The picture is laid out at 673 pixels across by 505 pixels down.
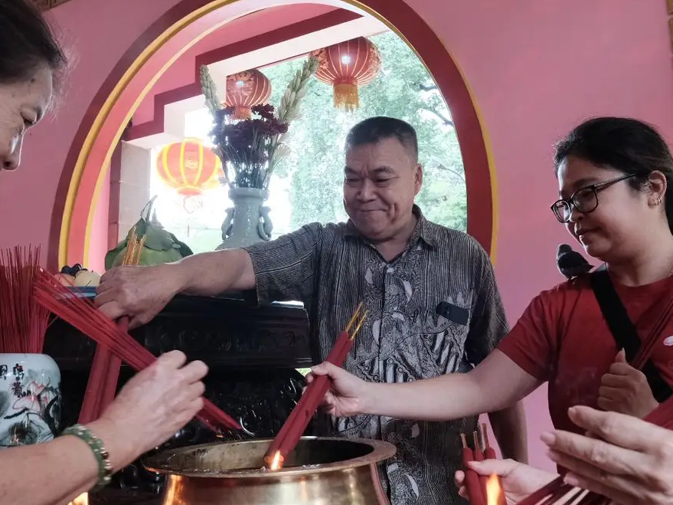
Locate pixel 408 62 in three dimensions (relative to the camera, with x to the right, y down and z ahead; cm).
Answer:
(95, -250, 877)

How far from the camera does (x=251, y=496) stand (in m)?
0.81

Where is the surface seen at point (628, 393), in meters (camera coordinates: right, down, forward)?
(0.49, 0.24, 1.13)

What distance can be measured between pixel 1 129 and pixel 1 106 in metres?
0.03

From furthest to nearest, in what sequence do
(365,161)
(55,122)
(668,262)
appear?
(55,122), (365,161), (668,262)

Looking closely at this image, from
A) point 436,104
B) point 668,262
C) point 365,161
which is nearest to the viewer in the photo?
point 668,262

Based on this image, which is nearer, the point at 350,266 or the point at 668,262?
the point at 668,262

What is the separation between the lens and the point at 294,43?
4.63 m

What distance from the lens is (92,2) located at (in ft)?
14.3

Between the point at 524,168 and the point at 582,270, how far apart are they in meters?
1.08

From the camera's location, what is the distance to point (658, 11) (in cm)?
230

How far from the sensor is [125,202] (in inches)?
226

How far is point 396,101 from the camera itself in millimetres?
8677

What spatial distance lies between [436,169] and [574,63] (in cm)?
597

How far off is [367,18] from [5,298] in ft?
11.7

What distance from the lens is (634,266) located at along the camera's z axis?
1366 millimetres

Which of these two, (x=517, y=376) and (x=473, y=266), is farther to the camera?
(x=473, y=266)

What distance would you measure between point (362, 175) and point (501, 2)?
137 cm

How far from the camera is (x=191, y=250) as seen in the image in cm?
177

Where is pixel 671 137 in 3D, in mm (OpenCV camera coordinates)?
(1121, -385, 2226)

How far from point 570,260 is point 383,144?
54 centimetres

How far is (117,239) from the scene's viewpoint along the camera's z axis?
560 centimetres
